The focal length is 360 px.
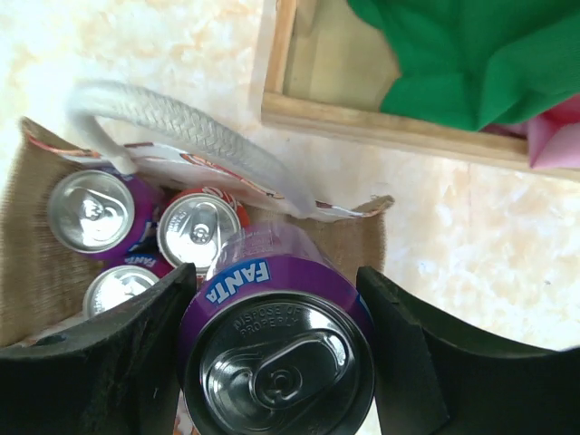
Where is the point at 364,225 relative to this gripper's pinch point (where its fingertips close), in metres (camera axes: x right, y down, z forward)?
(0.051, -0.017, 0.073)

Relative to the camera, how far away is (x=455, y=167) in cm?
36.9

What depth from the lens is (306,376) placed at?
0.100 meters

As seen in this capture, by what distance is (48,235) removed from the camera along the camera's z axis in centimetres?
22.9

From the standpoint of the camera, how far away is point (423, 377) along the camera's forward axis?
2.95 inches

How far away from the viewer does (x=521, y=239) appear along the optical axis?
37.3 centimetres

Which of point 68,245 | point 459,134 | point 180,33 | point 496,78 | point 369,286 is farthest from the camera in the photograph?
point 180,33

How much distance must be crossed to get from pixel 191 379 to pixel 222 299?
0.024 metres

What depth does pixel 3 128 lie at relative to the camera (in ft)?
1.094

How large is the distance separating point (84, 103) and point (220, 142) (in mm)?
41

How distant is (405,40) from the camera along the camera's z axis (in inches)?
13.48

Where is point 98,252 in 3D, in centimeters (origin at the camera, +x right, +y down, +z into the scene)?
(-12.4, 2.1, 22.8)

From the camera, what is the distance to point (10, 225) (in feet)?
0.645

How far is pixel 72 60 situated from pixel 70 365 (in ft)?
1.246

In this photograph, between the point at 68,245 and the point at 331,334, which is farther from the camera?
the point at 68,245

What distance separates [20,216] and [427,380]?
22.8cm

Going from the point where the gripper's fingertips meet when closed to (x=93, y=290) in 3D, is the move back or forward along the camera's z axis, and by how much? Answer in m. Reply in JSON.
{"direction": "forward", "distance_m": 0.076}

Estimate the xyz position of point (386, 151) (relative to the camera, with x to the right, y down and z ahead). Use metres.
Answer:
(0.099, -0.070, 0.364)

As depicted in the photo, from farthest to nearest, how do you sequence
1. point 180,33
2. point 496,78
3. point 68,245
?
1. point 180,33
2. point 496,78
3. point 68,245

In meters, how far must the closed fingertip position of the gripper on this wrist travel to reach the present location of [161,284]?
0.051

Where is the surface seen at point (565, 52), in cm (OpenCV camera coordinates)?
(16.0, -9.7, 20.3)

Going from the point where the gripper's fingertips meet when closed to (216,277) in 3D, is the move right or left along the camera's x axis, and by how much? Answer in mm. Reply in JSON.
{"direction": "left", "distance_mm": 19}

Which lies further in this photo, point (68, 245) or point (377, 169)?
point (377, 169)

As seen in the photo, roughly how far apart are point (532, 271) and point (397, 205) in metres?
0.163

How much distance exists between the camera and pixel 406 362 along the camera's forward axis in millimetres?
85

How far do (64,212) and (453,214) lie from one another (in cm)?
34.5

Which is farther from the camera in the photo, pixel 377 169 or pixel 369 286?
pixel 377 169
